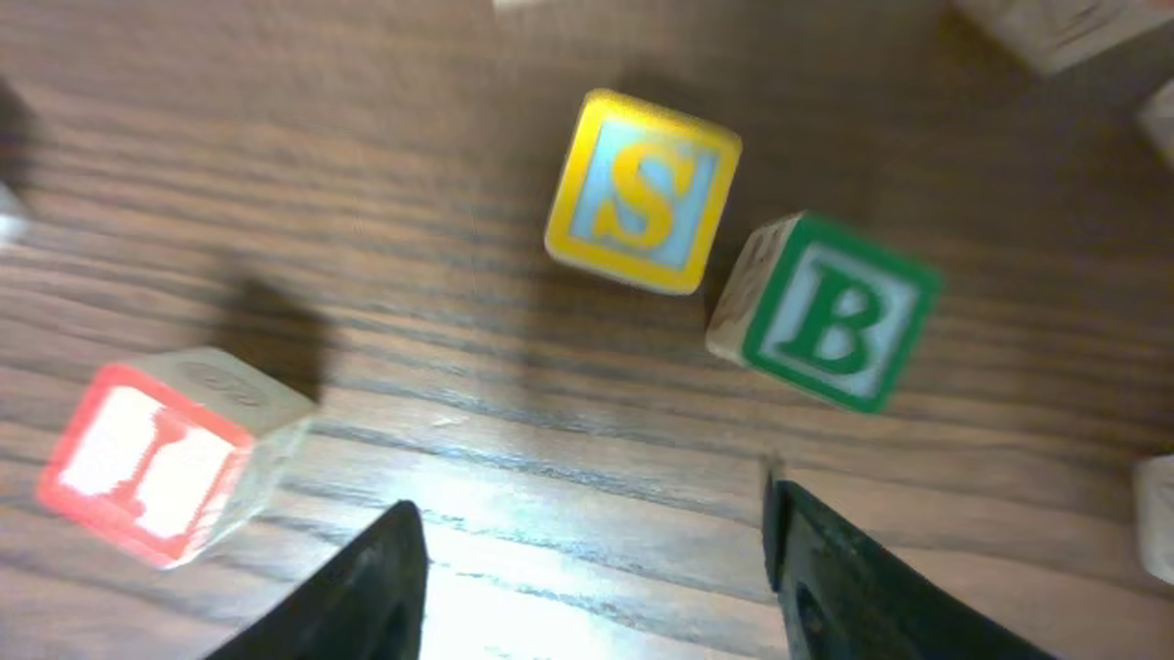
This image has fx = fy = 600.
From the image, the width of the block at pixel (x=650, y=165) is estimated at 0.030 m.
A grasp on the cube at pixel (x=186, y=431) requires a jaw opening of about 0.041 m.
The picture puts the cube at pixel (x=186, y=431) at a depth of 0.111 m.
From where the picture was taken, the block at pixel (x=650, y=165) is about 0.110 m away.
